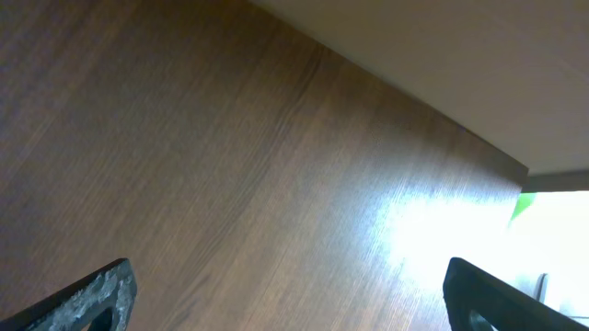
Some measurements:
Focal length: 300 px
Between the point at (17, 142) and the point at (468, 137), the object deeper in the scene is the point at (468, 137).
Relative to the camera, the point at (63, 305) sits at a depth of 66 mm.
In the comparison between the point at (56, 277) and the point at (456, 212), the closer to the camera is the point at (56, 277).
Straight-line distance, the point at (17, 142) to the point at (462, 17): 545 mm.
